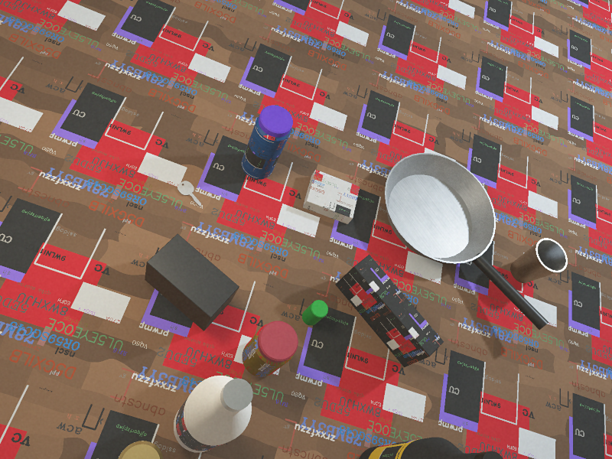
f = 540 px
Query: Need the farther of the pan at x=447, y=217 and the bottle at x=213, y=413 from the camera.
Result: The pan
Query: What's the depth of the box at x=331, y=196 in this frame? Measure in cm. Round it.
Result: Around 99 cm
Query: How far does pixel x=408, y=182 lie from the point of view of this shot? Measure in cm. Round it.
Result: Around 109 cm
